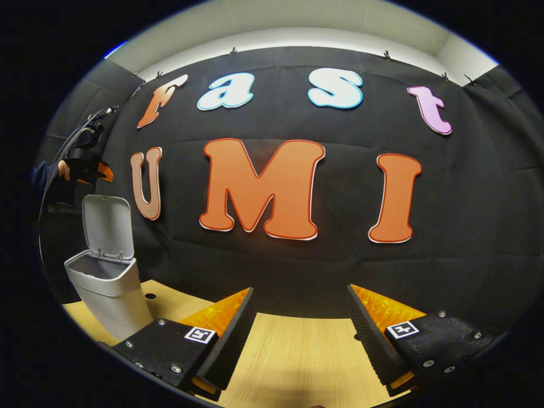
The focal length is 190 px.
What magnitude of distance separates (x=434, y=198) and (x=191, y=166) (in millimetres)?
798

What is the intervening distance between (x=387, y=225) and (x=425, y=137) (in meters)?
0.363

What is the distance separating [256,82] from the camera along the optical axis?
1.673 ft

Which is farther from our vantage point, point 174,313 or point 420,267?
point 174,313

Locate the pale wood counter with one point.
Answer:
(293, 351)

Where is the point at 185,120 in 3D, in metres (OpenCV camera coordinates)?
(-0.346, -0.360, 0.572)

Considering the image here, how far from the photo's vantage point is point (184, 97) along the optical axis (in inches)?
23.11

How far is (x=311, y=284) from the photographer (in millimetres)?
501

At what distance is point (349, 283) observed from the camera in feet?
1.559

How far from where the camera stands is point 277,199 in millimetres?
486

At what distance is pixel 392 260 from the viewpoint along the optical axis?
43.6 cm

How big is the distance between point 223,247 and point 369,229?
17.41 inches

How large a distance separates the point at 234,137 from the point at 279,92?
227mm

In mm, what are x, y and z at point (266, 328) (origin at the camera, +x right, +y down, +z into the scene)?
(-37, 482, 480)

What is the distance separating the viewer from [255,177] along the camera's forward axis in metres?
0.495

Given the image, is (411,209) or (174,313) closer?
(411,209)

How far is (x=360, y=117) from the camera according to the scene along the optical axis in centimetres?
43.4
